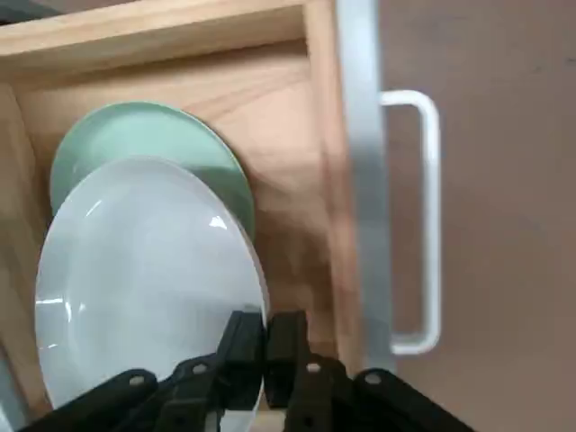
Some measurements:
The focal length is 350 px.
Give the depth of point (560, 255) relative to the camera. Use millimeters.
The estimated depth of point (560, 255) from the camera is 447 millimeters.
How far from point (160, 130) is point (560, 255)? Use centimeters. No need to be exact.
Measured in 3D, the distance from point (560, 255) to point (160, 130) is 50 centimeters.
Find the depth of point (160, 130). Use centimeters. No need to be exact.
The camera is separated from point (160, 130) by 27 centimeters.
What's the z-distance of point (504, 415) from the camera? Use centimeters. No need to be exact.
In camera coordinates, point (504, 415) has a depth of 53 centimeters.
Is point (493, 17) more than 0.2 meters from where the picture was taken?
yes
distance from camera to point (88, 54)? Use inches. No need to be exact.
Point (88, 54) lies at roughly 9 inches from the camera.
